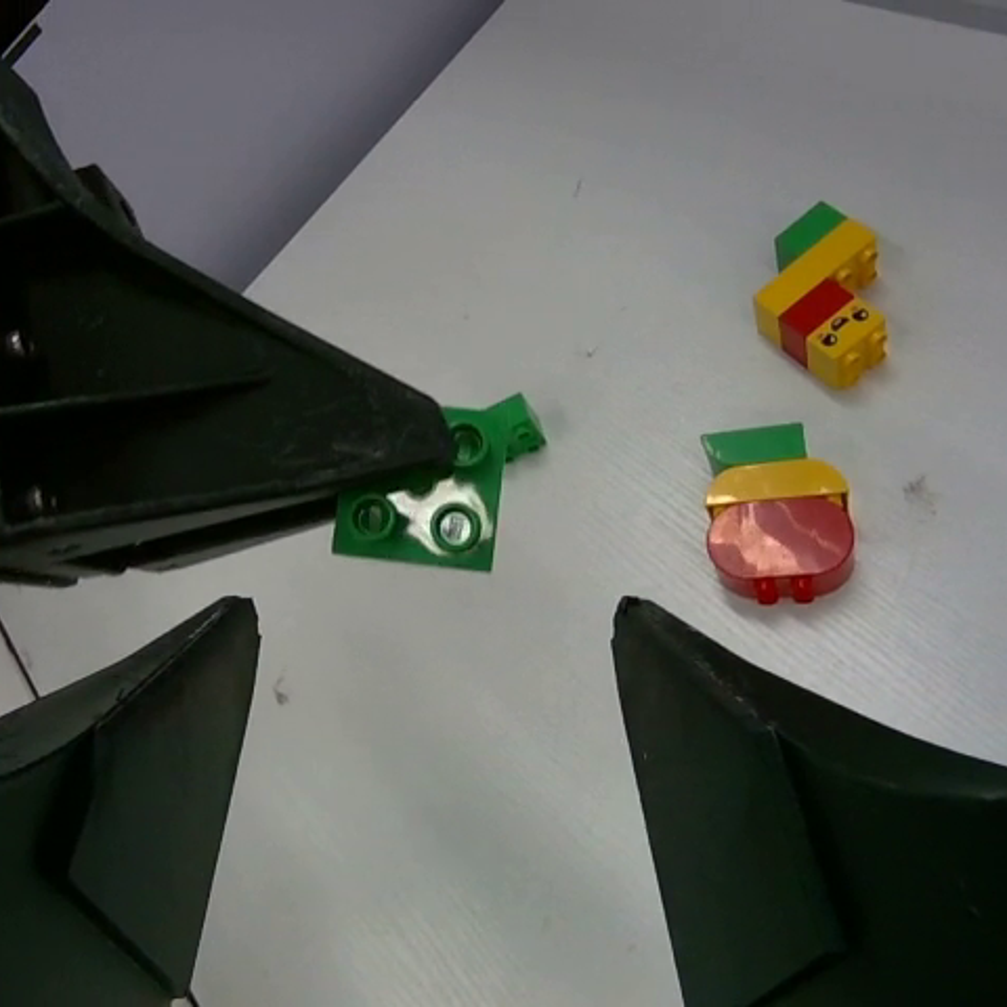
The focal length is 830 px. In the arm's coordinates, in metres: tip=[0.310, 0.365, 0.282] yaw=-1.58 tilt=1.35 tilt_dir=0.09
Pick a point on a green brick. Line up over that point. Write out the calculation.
Green brick: at (435, 504)
Where the gripper would land: (687, 799)
Gap right in the image: about 0.002 m
Gap up in the image: about 0.022 m
Image right, in the arm's axes = (cos(yaw), sin(yaw)) = (cos(-1.58), sin(-1.58)) = (-0.009, -1.000)
Image up, in the arm's axes = (-sin(yaw), cos(yaw)) = (1.000, -0.009)
Move = gap right * image right + gap up * image up = 0.002 * (-0.009, -1.000) + 0.022 * (1.000, -0.009) = (0.022, -0.002) m
New position = tip + move = (0.310, 0.365) + (0.022, -0.002) = (0.332, 0.363) m
Length of the move = sqrt(0.022^2 + (-0.002)^2) = 0.022 m
Lined up to begin with (within 0.02 m)? 0.022 >= 0.02, so no
